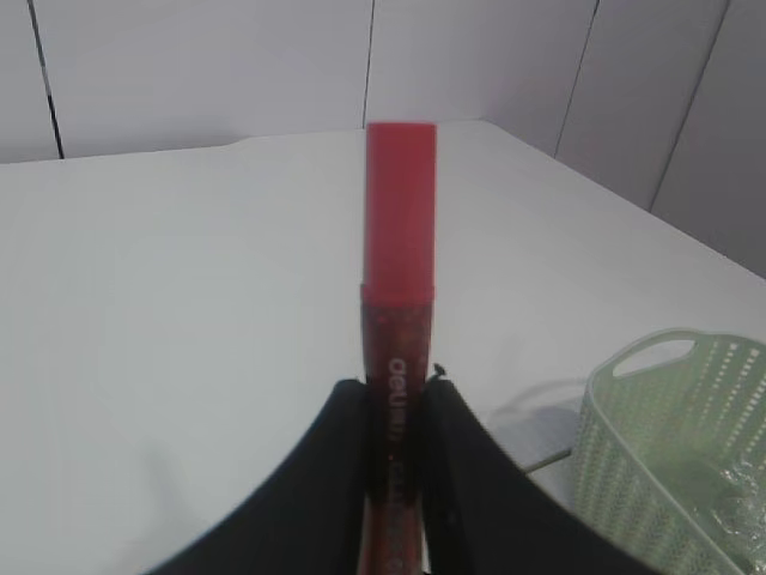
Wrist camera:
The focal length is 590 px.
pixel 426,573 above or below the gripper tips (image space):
below
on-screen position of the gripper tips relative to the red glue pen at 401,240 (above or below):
below
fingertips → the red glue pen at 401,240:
1.6 inches
